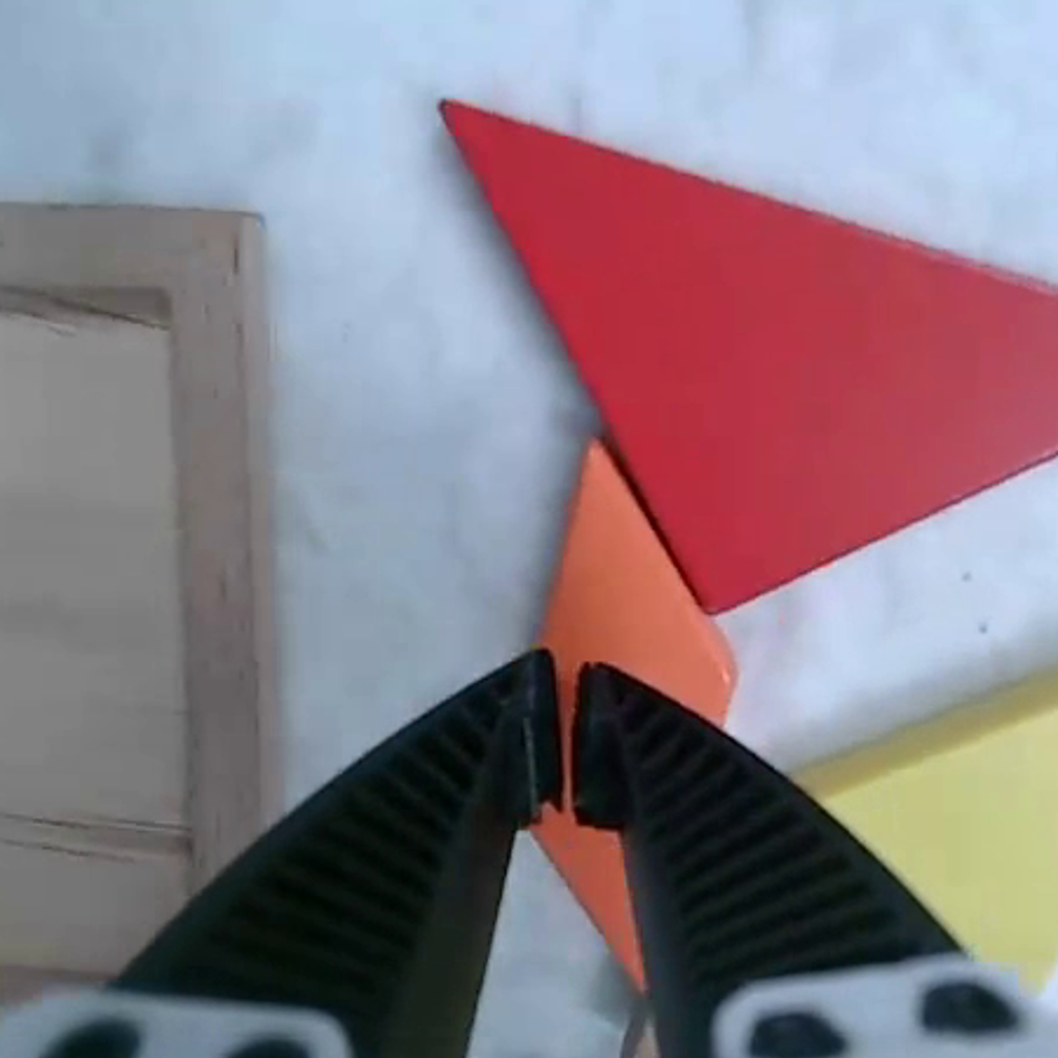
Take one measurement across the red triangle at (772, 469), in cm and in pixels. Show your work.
Real size ≈ 4.5 cm
Opposite edges: (731, 607), (848, 223)
Size in the image = sqrt((848 - 731)^2 + (607 - 223)^2) = 401 px
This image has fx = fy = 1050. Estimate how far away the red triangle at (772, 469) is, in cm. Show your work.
Depth = focal length * real size / size in the image = 1050 * 4.5 / 401 = 11.8 cm
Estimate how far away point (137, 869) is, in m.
0.155
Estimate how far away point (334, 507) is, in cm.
14.0
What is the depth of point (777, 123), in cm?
12.2
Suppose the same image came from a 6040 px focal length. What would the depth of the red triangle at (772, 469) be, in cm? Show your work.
Depth = focal length * real size / size in the image = 6040 * 4.5 / 401 = 67.8 cm
